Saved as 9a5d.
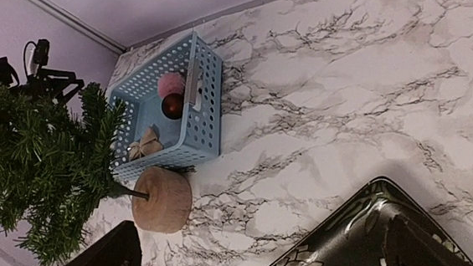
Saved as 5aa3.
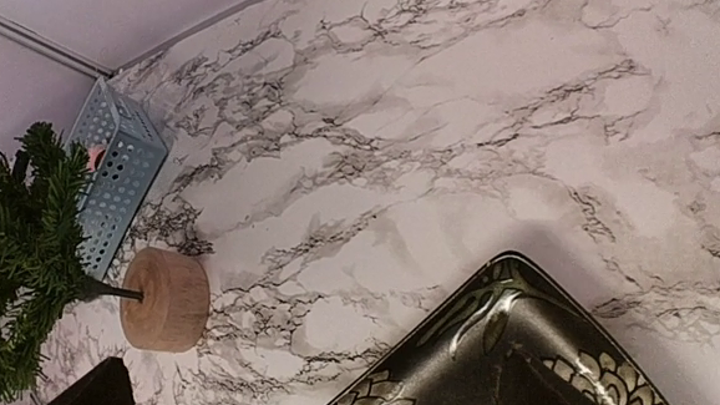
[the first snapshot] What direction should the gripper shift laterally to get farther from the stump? right
